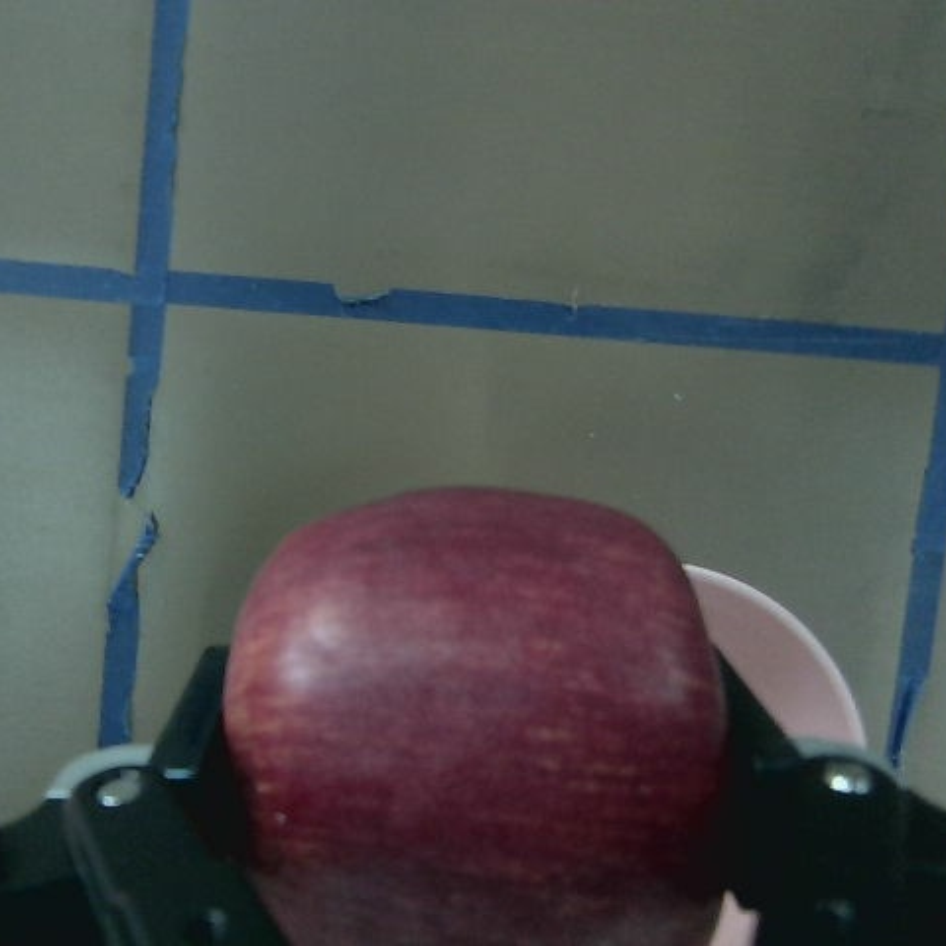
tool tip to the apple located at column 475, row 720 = 0.05 m.
